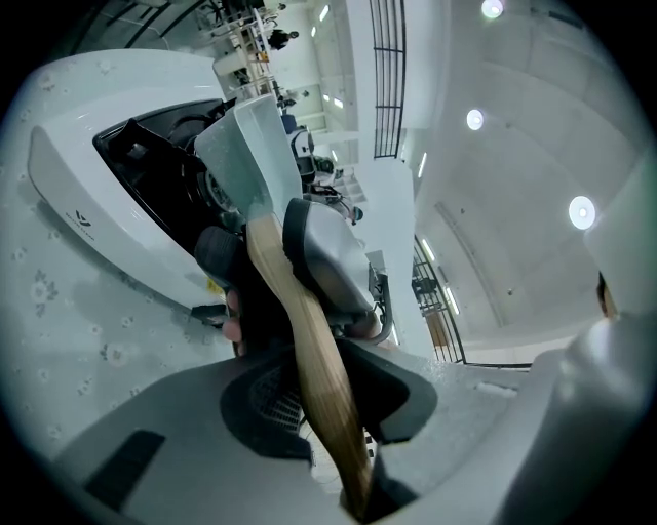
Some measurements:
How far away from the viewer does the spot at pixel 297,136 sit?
approximately 287.1 cm
